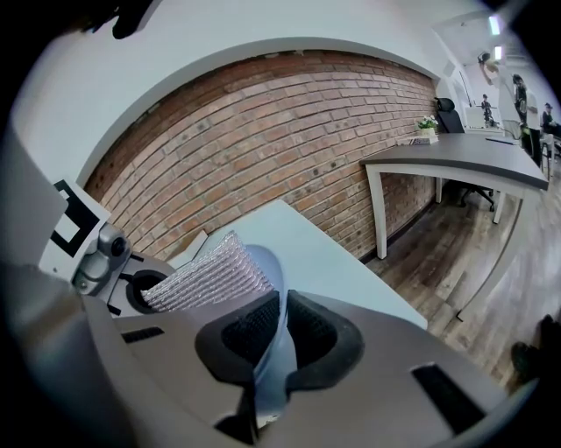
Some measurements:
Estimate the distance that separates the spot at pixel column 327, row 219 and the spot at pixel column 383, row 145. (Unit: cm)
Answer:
62.5 cm
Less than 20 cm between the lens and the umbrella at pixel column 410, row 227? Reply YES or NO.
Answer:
not in view
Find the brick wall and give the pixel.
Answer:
column 263, row 141
